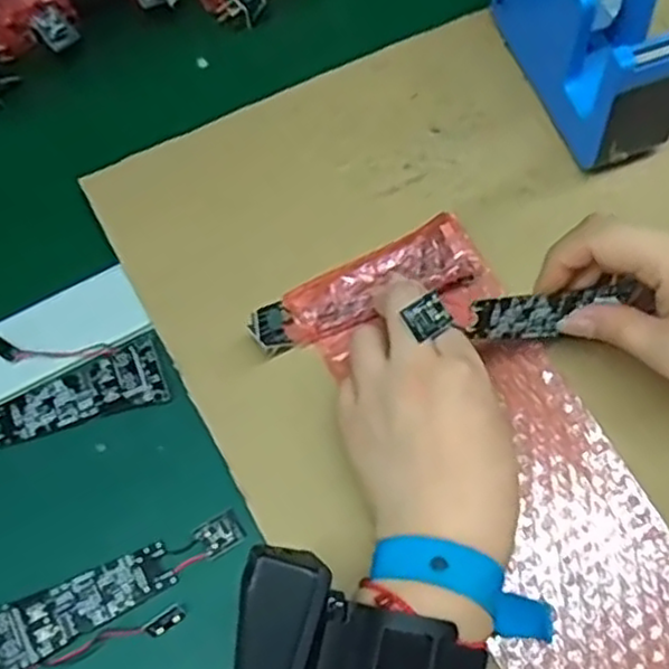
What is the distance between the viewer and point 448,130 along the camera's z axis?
17.22 inches

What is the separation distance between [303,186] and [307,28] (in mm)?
165

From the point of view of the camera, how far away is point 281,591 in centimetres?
28.0

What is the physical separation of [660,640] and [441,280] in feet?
0.645

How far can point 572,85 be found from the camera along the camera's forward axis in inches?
15.87

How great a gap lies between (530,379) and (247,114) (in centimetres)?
21.3

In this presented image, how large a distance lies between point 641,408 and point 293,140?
235mm

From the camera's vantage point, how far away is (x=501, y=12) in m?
0.453

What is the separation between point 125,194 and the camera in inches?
16.94

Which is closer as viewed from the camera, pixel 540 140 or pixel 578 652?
pixel 578 652

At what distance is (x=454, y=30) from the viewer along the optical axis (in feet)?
1.536

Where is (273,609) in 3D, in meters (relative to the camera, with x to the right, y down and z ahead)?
(-0.022, 0.102, 0.280)

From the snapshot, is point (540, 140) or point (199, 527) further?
point (540, 140)

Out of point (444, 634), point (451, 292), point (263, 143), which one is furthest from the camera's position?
point (263, 143)

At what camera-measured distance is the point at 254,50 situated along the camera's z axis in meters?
0.533

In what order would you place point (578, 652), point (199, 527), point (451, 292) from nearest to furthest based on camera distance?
point (578, 652) → point (199, 527) → point (451, 292)

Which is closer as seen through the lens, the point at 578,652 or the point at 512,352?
the point at 578,652

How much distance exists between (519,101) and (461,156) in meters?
0.051

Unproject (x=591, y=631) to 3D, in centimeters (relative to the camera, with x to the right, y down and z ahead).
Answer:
(11.3, 13.1, 31.4)

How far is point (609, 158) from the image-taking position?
0.399 m

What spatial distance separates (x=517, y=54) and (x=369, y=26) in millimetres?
140

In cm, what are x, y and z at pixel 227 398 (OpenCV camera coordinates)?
(-5.1, 3.3, 38.3)

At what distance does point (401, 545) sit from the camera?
29.6 cm
